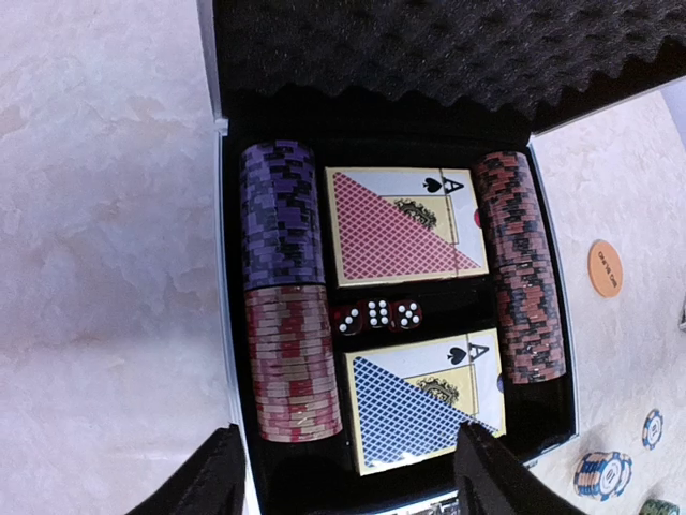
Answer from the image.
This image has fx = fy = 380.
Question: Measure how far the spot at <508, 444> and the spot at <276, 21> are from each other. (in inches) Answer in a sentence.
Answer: My estimate is 9.4 inches.

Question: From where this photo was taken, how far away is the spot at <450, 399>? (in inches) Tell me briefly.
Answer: Estimated at 7.3 inches.

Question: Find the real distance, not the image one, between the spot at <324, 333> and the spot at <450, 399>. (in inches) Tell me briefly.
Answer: About 3.2 inches.

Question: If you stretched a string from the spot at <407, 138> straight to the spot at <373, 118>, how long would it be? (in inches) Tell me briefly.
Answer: 0.9 inches or so.

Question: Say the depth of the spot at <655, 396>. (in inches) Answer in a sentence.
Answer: It's about 10.4 inches away.

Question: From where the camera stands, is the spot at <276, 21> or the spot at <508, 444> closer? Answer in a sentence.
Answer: The spot at <276, 21> is nearer.

